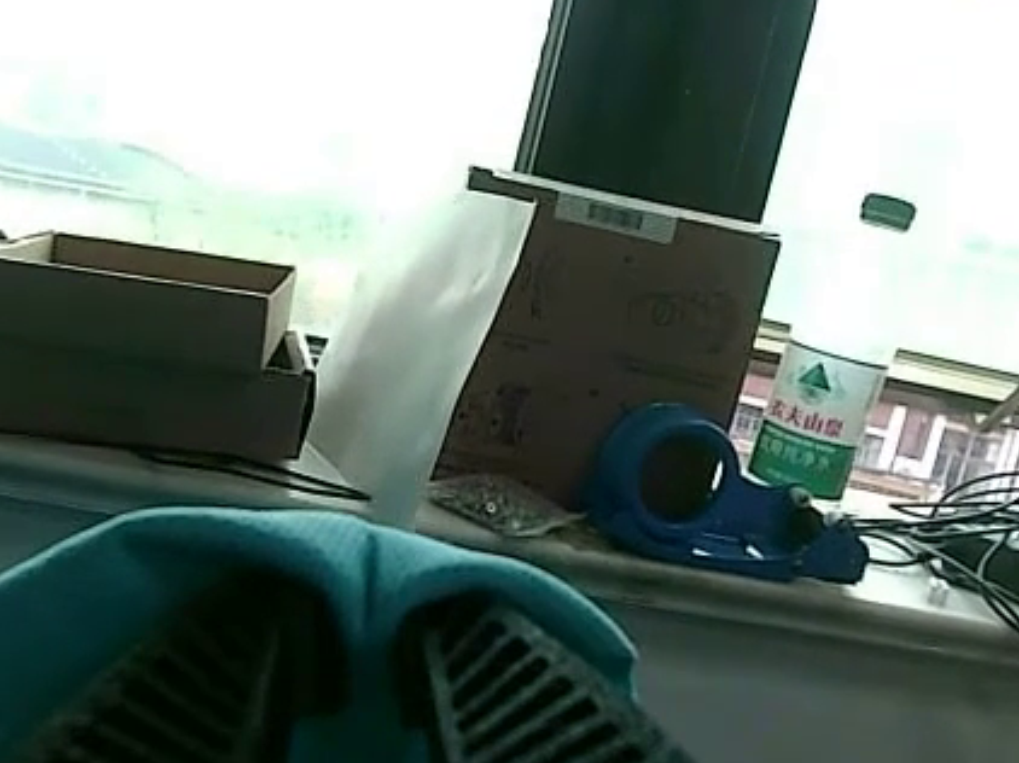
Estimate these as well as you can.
[request] Between the blue tape dispenser @ (749,529) and the bottle @ (841,344), what's the distance?
[reply] It's about 0.113 m.
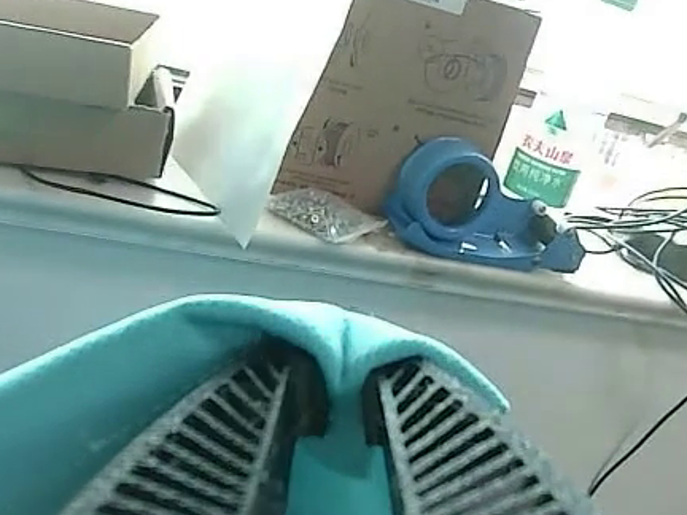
[request] Between the bottle @ (543,172) and the blue tape dispenser @ (508,232), what's the distance?
[reply] It's about 0.060 m.
